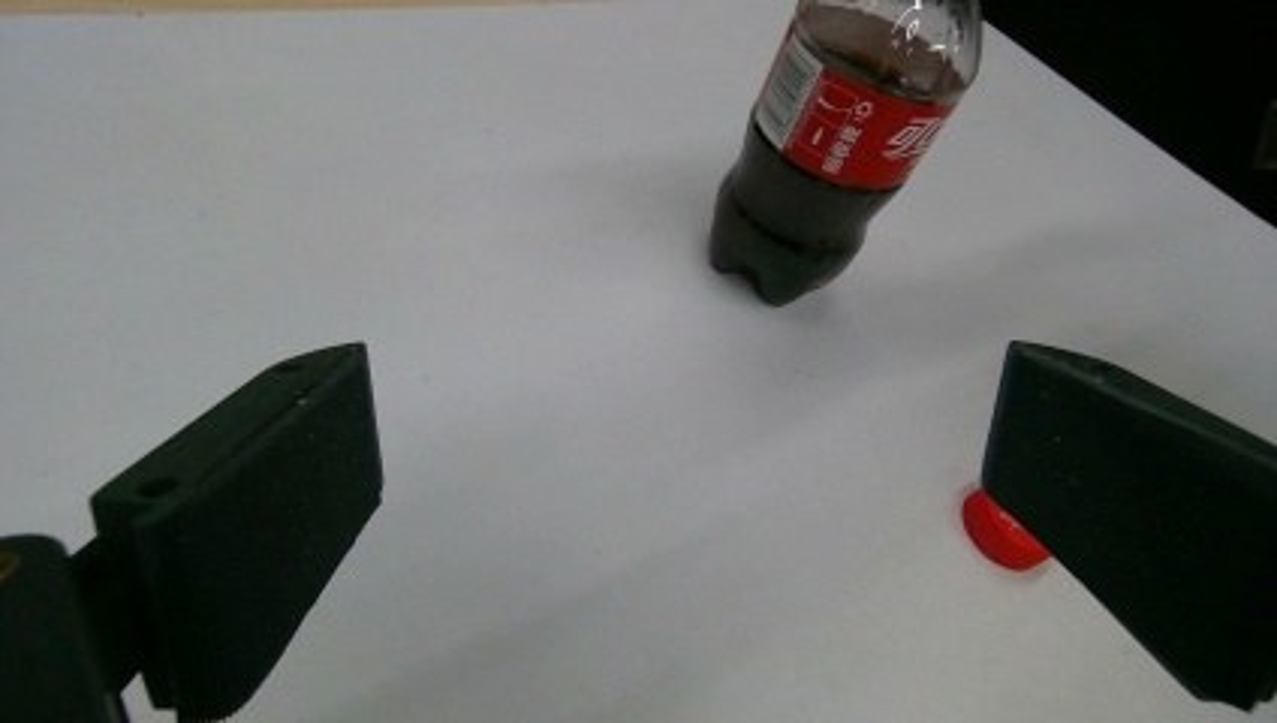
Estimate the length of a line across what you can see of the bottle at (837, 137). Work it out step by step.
Actual size ≈ 5.7 cm
Edge pixels: (758, 102), (910, 169)
Size in the image = sqrt((910 - 758)^2 + (169 - 102)^2) = 166 px
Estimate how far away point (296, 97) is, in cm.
28.3
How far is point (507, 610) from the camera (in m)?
0.178
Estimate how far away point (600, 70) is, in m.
0.355
